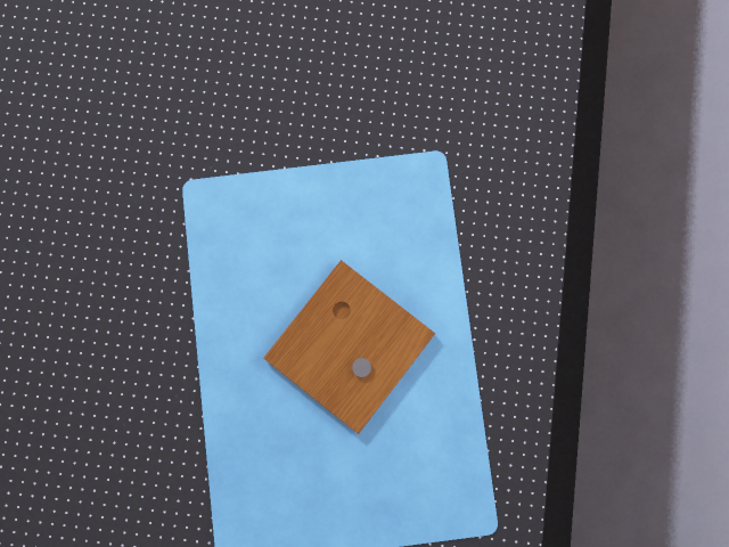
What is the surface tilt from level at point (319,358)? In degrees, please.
0

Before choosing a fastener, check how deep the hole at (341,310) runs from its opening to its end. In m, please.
0.006

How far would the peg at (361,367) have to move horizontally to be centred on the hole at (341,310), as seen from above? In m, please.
0.067

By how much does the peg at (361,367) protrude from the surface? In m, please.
0.006

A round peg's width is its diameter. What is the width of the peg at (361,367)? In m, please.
0.021

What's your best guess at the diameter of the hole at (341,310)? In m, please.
0.020

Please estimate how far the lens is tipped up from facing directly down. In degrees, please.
6

